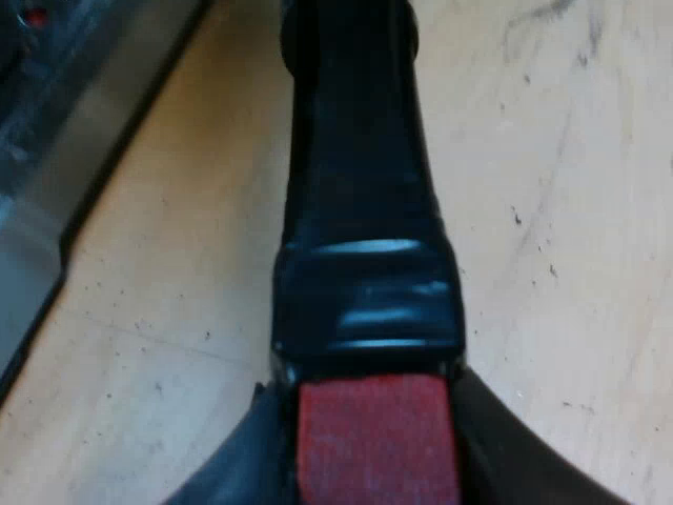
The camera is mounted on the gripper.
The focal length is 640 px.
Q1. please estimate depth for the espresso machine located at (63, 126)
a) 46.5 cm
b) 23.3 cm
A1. b

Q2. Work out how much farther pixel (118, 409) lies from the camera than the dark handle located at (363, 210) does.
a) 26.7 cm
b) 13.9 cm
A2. b

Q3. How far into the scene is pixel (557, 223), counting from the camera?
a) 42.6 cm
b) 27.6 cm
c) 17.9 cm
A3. b

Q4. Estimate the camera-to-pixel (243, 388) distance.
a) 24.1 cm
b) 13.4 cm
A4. a

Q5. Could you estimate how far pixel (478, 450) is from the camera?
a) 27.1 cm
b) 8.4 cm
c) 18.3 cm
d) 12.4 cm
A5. b

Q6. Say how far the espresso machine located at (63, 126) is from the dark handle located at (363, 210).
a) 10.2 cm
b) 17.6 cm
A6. b

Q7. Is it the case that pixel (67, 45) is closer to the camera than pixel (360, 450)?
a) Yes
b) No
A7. b

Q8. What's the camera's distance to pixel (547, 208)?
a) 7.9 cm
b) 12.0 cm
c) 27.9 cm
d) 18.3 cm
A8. c

